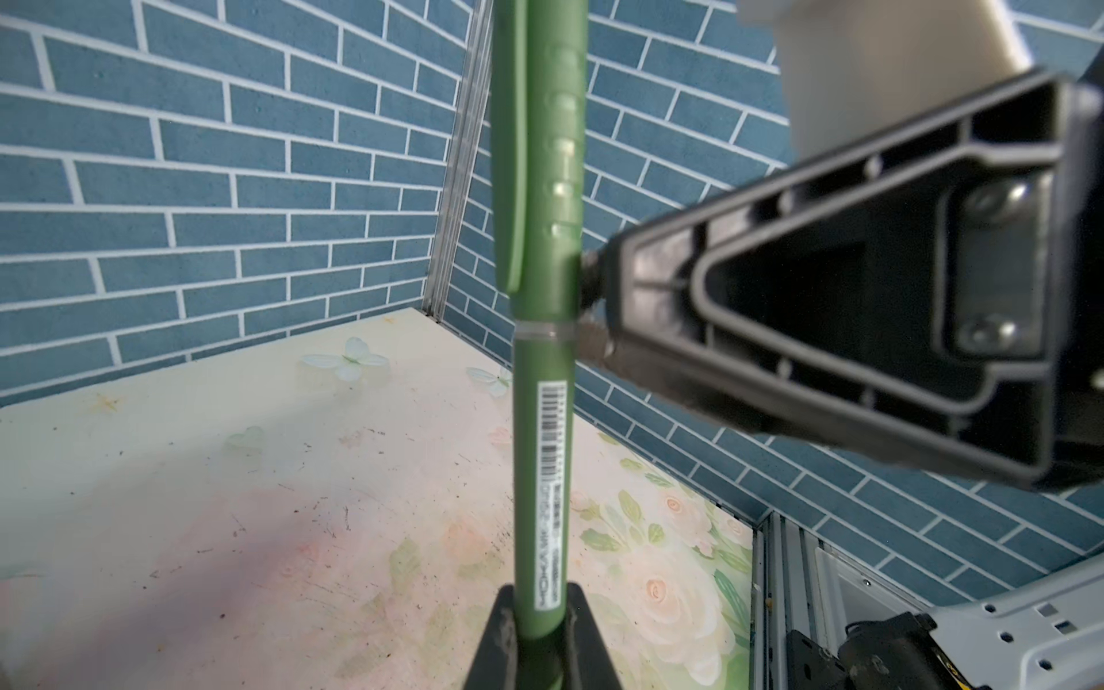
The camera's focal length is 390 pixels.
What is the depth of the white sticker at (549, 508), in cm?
7.5
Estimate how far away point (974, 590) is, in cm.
53.2
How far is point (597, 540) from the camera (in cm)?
46.7
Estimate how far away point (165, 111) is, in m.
0.36
